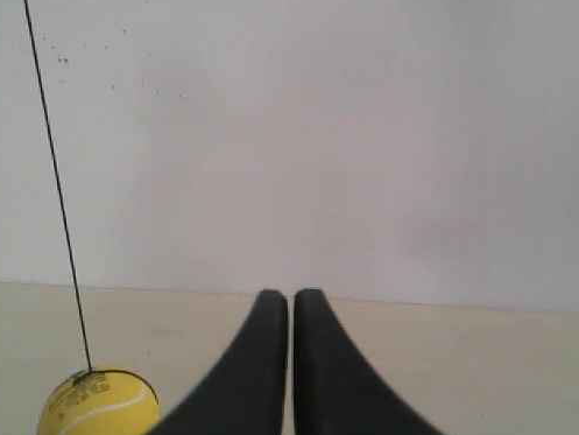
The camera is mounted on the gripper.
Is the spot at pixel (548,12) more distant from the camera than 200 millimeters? Yes.
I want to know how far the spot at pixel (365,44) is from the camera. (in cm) 58.2
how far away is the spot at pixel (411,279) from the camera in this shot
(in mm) 668
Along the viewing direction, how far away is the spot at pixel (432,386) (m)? 0.536
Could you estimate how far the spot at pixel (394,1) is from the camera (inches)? 22.0
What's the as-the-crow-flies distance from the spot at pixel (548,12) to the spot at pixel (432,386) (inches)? 14.2
